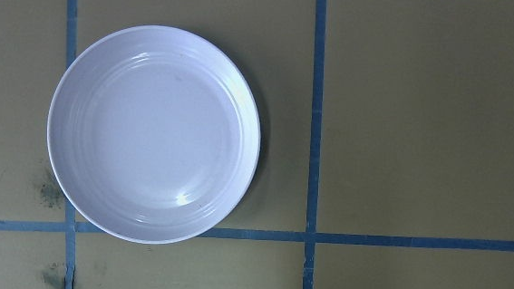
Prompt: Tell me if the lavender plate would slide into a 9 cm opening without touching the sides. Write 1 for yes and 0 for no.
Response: 0

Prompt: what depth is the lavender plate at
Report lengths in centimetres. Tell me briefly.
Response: 40.9 cm.

